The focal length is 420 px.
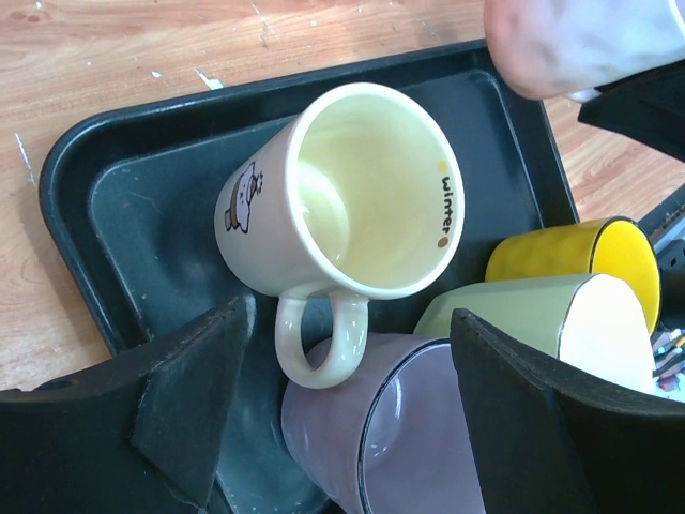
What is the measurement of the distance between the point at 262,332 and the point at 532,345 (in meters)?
0.133

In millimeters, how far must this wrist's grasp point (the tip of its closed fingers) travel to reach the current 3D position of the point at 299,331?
68

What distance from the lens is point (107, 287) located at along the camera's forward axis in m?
0.176

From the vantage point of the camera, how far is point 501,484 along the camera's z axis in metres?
0.097

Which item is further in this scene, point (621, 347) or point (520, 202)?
point (520, 202)

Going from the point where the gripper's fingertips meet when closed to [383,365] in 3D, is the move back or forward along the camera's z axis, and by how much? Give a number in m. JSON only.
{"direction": "forward", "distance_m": 0.018}

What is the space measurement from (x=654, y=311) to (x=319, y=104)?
27.1 centimetres

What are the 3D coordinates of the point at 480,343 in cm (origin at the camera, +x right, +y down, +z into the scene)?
(3.6, 2.3, 11.4)

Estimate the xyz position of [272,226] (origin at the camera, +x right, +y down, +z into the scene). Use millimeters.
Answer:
(-28, -12, 151)

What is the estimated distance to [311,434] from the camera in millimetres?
184

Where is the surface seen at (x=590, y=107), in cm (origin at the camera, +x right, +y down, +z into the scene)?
(15.0, -9.5, 25.7)

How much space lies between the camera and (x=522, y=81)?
0.789 feet

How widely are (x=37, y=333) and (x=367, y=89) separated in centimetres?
16.7

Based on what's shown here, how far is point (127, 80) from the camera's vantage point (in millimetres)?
197

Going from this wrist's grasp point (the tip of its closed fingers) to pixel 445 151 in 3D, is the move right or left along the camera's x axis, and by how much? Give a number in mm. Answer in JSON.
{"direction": "right", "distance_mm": 41}

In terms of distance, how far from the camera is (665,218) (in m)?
0.497

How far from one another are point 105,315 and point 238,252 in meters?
0.059

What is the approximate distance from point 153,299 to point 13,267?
0.181ft

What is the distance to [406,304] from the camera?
0.905 feet

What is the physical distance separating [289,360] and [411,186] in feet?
0.322

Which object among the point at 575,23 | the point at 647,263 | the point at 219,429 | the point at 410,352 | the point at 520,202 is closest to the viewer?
the point at 219,429

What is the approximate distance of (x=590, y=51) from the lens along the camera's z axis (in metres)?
0.204

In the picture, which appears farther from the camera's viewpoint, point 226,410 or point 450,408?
point 450,408

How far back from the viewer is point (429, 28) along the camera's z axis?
0.306 metres

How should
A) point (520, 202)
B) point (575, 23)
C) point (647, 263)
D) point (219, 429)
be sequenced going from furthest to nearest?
point (520, 202) → point (647, 263) → point (575, 23) → point (219, 429)

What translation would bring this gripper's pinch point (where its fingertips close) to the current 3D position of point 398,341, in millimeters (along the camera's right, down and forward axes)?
(23, 17, 37)

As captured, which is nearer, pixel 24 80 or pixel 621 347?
pixel 24 80
